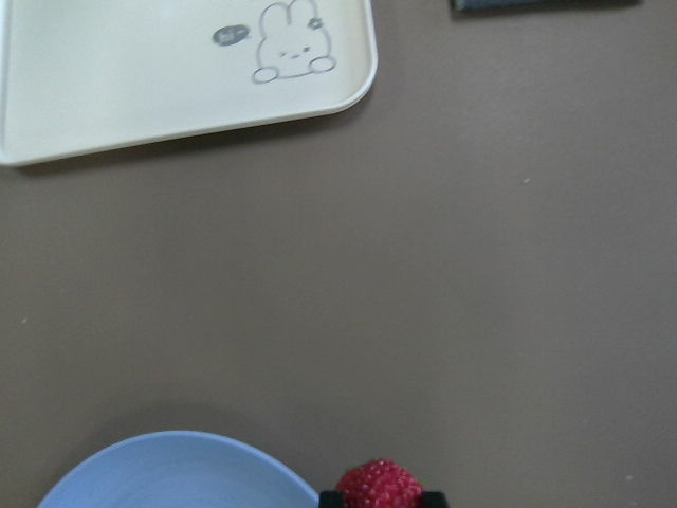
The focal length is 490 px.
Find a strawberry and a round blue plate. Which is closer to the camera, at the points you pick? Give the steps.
Strawberry: pixel (379, 484), depth ≈ 15.2 cm
Round blue plate: pixel (177, 468), depth ≈ 29.6 cm
Depths: 15.2 < 29.6
Closer: strawberry
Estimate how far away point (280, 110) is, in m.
0.34
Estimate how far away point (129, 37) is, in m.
0.38
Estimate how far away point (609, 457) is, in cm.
26.7
